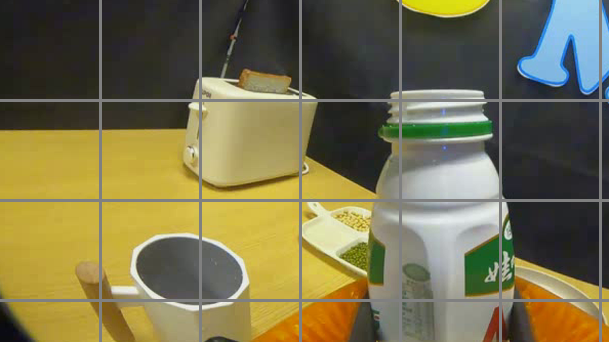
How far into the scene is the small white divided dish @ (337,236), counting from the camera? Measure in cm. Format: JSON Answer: {"value_cm": 43.0}
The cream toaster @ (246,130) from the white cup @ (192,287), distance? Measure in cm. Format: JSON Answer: {"value_cm": 31.3}
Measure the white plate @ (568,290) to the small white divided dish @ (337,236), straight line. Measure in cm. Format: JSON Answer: {"value_cm": 32.4}
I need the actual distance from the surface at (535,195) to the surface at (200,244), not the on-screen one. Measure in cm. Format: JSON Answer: {"value_cm": 60.5}
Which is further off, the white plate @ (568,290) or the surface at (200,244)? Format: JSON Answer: {"value": "white plate @ (568,290)"}
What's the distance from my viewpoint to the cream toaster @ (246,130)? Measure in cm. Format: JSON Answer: {"value_cm": 50.2}
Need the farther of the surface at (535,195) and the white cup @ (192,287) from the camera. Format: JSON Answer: {"value": "surface at (535,195)"}
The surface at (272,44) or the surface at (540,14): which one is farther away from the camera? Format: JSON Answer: {"value": "surface at (272,44)"}
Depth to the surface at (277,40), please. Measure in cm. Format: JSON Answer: {"value_cm": 85.8}
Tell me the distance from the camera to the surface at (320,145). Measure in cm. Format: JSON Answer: {"value_cm": 82.5}
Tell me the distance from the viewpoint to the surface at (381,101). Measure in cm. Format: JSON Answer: {"value_cm": 70.7}
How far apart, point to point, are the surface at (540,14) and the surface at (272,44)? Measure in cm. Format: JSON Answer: {"value_cm": 67.4}
